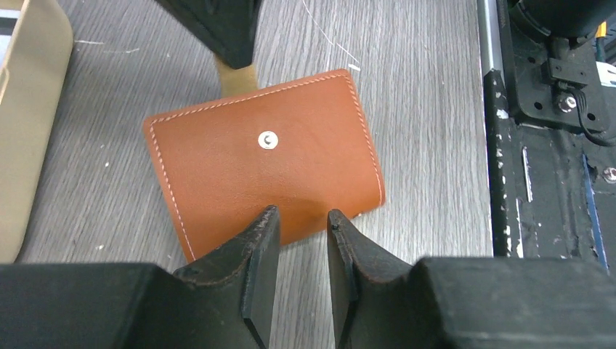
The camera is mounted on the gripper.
Measured at the fingertips, my distance to the beige tray seen at (33, 70) is 0.147 m.
